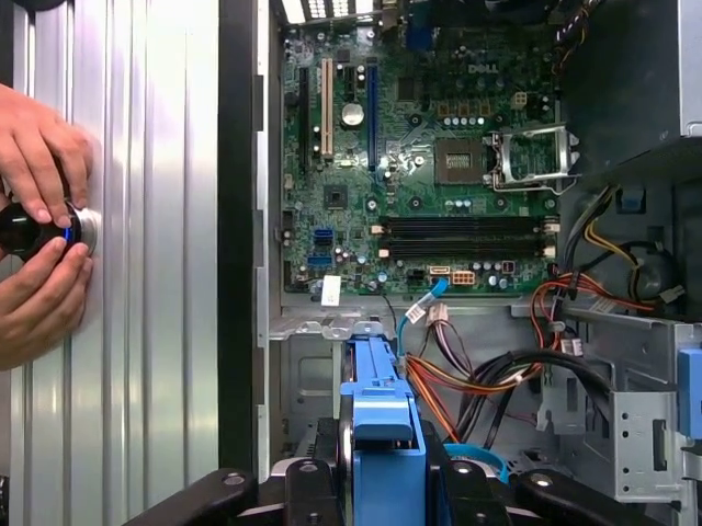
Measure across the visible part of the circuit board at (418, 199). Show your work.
Real size ≈ 21.8 cm
Endpoints: (418, 290), (420, 50)
Apparent size = √((420 − 418)² + (290 − 50)²) = 240 px
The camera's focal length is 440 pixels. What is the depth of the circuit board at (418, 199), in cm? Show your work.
Distance from the camera = focal length × real size ÷ apparent size = 440 × 21.8 ÷ 240 = 40.0 cm
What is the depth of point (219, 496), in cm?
9.7
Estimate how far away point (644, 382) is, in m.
0.262
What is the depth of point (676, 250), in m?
0.382
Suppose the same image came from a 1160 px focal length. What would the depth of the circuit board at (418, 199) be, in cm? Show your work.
Distance from the camera = focal length × real size ÷ apparent size = 1160 × 21.8 ÷ 240 = 105.4 cm
